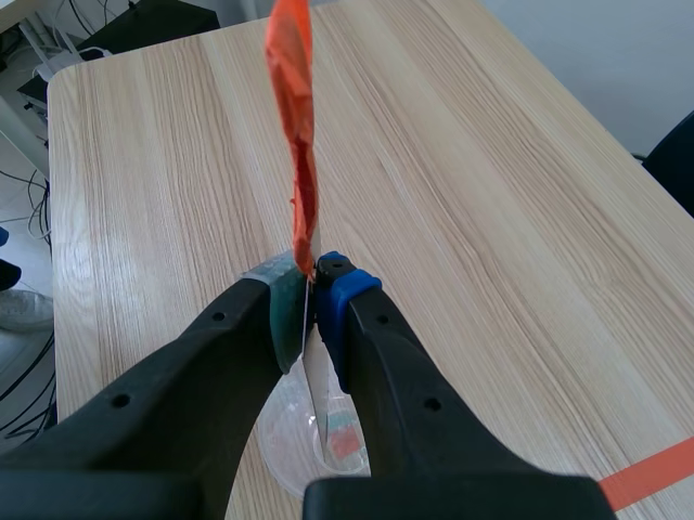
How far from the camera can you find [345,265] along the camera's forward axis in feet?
0.38

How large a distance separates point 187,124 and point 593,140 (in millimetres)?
469

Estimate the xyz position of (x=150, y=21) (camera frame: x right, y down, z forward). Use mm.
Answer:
(-530, -617, 1090)

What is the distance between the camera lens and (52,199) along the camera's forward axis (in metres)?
0.45

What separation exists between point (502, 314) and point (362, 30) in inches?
17.22

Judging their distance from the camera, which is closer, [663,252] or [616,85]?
[663,252]

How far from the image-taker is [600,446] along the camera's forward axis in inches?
12.43

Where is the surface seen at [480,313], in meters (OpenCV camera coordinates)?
(0.112, 0.049, 0.373)

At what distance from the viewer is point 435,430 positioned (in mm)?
62

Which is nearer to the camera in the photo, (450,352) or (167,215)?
(450,352)

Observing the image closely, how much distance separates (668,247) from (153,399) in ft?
1.54

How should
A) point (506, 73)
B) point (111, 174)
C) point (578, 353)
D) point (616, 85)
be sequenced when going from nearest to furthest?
point (578, 353)
point (111, 174)
point (506, 73)
point (616, 85)

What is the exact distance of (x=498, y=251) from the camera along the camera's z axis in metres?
0.40

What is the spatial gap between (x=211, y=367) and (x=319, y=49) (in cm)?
57.1

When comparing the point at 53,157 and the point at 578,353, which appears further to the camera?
the point at 53,157

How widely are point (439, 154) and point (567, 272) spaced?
0.18m

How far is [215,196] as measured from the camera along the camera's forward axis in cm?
44.7

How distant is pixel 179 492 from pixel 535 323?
36.6 cm

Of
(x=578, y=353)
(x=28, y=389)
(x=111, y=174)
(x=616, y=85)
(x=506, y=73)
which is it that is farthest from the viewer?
(x=28, y=389)

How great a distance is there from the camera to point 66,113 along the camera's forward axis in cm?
51.9

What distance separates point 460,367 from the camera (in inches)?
13.75

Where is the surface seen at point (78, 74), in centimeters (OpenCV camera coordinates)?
(-36.5, -24.4, 55.6)

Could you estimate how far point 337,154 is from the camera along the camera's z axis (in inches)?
18.57
